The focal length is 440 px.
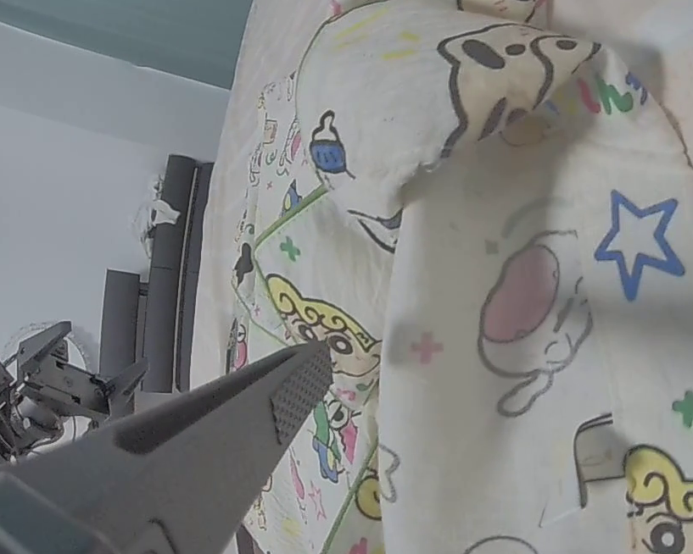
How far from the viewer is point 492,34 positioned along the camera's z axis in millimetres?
89

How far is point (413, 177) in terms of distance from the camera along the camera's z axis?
0.321 feet

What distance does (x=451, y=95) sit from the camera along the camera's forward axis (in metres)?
0.087

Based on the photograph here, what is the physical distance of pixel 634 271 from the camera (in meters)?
0.088

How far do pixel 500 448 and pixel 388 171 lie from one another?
80mm

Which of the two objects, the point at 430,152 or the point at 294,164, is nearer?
the point at 430,152

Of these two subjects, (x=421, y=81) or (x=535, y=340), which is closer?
(x=421, y=81)

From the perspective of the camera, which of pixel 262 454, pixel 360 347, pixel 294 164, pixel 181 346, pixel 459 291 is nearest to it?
pixel 262 454

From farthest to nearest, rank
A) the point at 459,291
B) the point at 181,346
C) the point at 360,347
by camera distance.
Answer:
the point at 181,346 > the point at 360,347 > the point at 459,291

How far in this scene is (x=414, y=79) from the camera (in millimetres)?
93

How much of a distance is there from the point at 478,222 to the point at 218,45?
2431mm

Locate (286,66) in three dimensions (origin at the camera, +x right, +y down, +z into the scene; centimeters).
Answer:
(-8.6, -24.5, 51.2)

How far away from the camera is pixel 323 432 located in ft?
0.897

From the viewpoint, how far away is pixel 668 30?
7.4 cm

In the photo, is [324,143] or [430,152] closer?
[430,152]

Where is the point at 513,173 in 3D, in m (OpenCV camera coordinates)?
(0.044, -0.027, 0.110)

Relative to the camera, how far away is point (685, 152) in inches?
2.94

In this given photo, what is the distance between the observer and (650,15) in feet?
0.258

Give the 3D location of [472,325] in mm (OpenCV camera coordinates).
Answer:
(32, 14, 115)

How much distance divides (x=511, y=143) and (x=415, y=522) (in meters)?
0.106

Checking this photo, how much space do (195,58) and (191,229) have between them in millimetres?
896

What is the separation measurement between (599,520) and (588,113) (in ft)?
0.341

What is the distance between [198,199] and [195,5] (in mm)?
996
